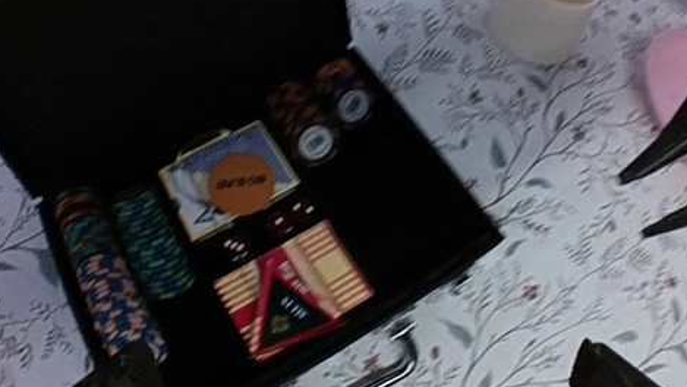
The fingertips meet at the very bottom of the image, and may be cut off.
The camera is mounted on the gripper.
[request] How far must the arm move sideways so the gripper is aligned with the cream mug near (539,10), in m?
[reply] Maybe 0.156 metres right.
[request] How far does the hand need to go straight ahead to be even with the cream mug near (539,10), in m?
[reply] 0.365 metres from the fingertips.
